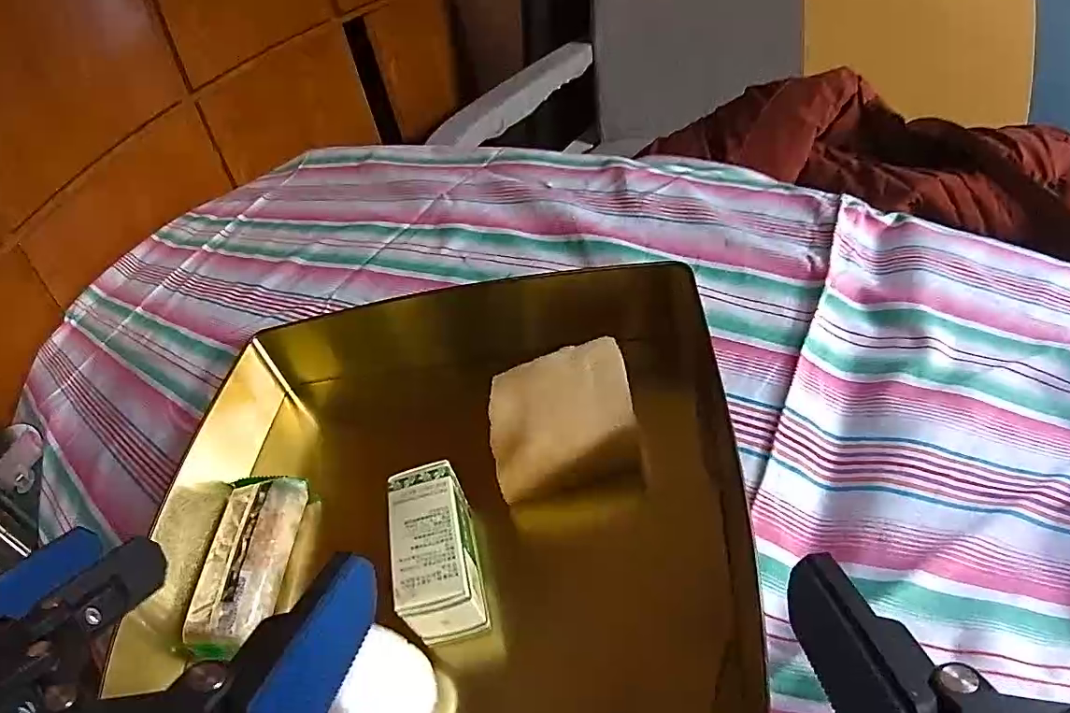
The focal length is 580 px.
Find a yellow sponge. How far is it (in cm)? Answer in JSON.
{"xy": [565, 417], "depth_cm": 25.5}
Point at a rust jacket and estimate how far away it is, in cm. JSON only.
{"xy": [958, 164], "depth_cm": 43.2}
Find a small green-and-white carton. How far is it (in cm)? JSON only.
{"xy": [435, 548], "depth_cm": 22.2}
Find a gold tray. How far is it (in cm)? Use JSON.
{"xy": [677, 584], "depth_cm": 23.0}
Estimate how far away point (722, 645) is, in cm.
20.9
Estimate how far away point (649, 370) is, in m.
0.31
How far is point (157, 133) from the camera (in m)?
0.68
